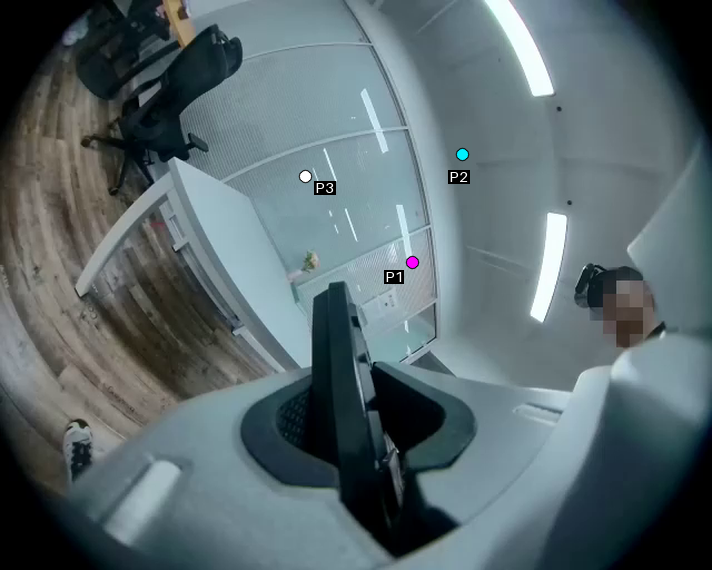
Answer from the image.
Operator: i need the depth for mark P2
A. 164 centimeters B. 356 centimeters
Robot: A.
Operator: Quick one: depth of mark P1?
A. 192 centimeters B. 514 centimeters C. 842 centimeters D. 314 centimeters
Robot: A.
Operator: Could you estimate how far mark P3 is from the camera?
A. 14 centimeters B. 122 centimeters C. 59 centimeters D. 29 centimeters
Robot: B.
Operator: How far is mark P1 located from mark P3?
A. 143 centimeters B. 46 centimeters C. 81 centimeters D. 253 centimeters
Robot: A.
